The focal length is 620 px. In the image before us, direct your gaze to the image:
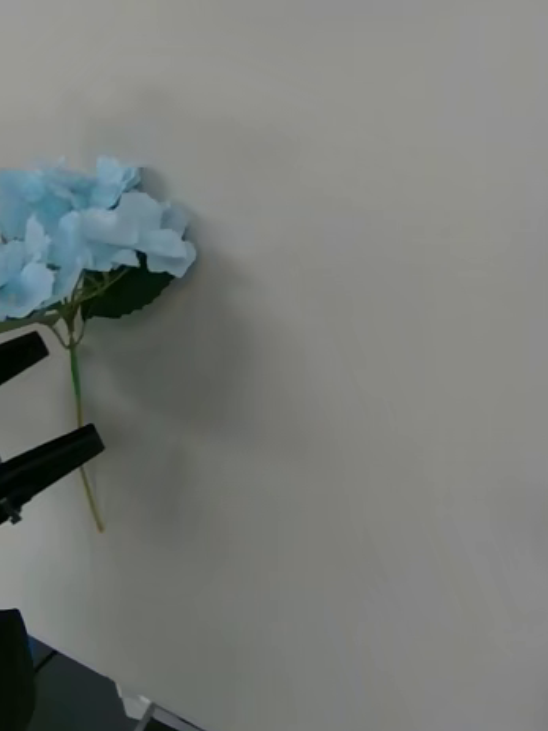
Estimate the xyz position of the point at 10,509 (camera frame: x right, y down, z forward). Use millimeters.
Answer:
(-154, 83, 372)

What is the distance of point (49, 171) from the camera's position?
35.9 centimetres

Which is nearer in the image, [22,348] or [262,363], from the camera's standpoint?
[262,363]

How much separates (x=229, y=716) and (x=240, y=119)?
1.393 ft

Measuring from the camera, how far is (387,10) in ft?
0.971

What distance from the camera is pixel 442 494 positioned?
13.56 inches

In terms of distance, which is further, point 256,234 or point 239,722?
point 239,722

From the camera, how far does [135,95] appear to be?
391 millimetres

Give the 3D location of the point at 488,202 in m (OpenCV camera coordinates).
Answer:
(0.104, -0.079, 0.294)

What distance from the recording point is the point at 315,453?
382 mm

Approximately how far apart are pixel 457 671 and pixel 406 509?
0.100m

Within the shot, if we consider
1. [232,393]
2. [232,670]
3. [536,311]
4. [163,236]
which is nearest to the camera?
[536,311]

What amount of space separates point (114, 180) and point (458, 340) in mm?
224

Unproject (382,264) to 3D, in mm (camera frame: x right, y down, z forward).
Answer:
(59, -55, 330)

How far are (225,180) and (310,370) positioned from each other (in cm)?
12.5

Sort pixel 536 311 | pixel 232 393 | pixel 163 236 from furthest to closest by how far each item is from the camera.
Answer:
pixel 232 393, pixel 163 236, pixel 536 311

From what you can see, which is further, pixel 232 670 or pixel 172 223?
pixel 232 670

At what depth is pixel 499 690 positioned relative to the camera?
13.98 inches

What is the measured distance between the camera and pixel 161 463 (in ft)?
1.491

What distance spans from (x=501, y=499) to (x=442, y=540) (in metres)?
0.044

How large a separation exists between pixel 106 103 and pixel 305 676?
0.407 m

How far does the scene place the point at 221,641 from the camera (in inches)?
18.32

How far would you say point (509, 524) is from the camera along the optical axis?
329 millimetres
